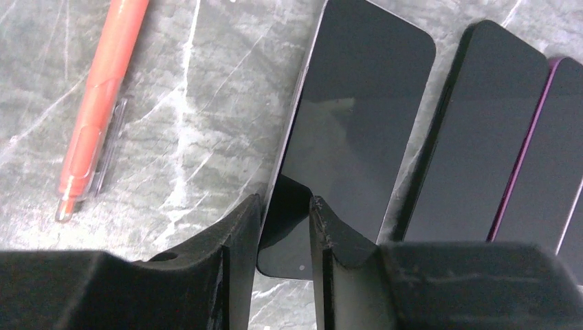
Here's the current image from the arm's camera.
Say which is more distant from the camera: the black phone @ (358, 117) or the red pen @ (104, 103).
black phone

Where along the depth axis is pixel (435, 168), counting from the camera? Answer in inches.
6.9

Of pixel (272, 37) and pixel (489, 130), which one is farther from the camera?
pixel (489, 130)

